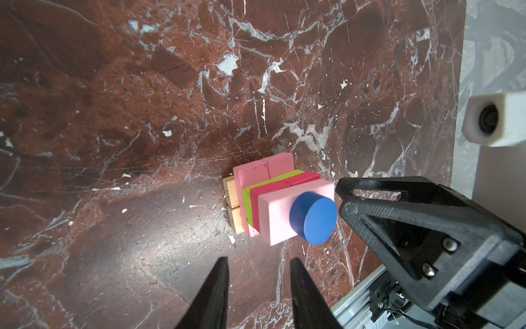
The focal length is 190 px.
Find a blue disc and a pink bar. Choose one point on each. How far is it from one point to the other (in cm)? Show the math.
Blue disc: pixel (313, 217), depth ≈ 11.6 cm
Pink bar: pixel (274, 202), depth ≈ 11.9 cm
Gap across the image ≈ 2.5 cm
Depth gap = 11.9 - 11.6 = 0.3 cm
Total distance = sqrt(gap across the image^2 + depth gap^2) = sqrt(2.5^2 + 0.3^2) = 2.5 cm
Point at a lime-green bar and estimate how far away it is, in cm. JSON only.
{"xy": [249, 213], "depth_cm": 15.4}
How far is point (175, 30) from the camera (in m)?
0.14
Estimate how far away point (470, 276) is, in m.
0.11
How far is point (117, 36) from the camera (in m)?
0.13
